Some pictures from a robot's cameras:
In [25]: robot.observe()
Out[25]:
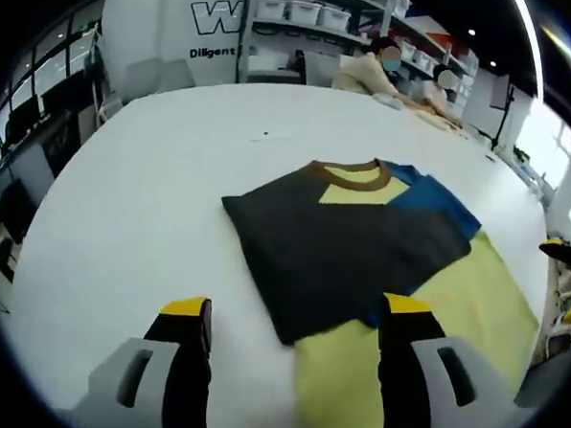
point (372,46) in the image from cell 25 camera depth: 102 cm
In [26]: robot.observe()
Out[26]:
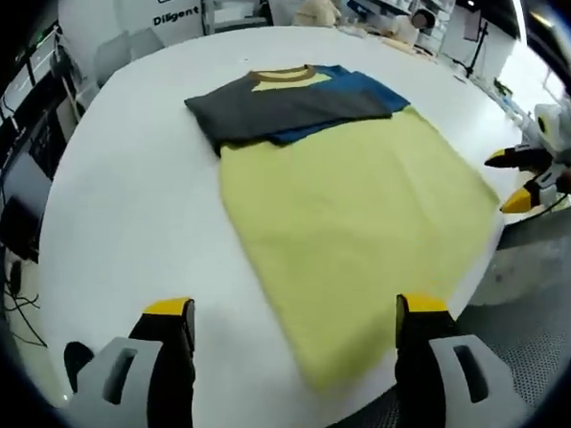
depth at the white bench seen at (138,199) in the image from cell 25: 20 cm
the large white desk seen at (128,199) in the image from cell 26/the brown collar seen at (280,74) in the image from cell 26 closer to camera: The large white desk
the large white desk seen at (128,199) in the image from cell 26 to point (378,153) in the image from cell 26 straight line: 29 cm
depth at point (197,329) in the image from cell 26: 12 cm
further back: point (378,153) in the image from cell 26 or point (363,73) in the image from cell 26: Point (363,73) in the image from cell 26
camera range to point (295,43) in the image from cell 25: 186 cm
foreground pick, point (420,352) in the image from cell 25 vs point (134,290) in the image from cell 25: Point (420,352) in the image from cell 25
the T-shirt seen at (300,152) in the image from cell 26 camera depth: 21 cm
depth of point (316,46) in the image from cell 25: 196 cm
